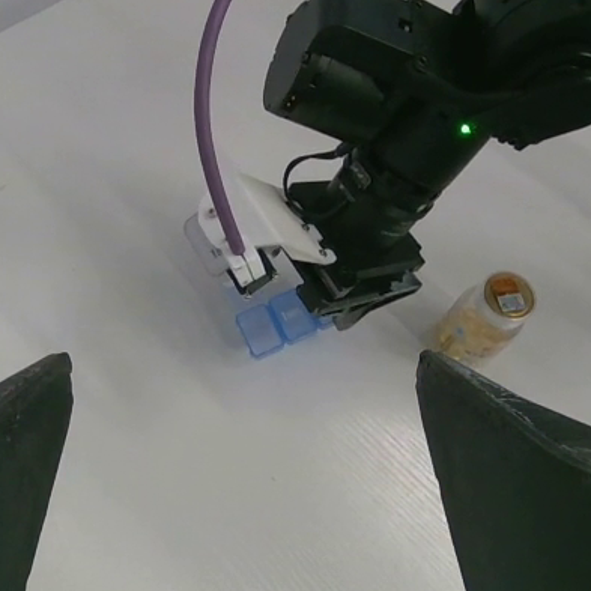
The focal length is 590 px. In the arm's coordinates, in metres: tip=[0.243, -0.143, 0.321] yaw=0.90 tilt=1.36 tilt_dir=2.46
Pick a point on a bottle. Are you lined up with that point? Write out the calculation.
Bottle: at (489, 315)
Spot straight below the gripper: (235, 521)
Gap right in the picture ≈ 0.178 m
Gap up in the picture ≈ 0.126 m
Picture right, in the arm's axes = (cos(yaw), sin(yaw)) = (cos(0.90), sin(0.90)) = (0.622, 0.783)
Picture up, in the arm's axes = (-sin(yaw), cos(yaw)) = (-0.783, 0.622)
Move = gap right × picture right + gap up × picture up = 0.178 × (0.622, 0.783) + 0.126 × (-0.783, 0.622) = (0.012, 0.218) m
Target = tip + move = (0.243, -0.143) + (0.012, 0.218) = (0.255, 0.075) m
Length of the move = √(0.012² + 0.218²) = 0.218 m
Lined up (within 0.02 m)? 0.218 ≥ 0.02, so no
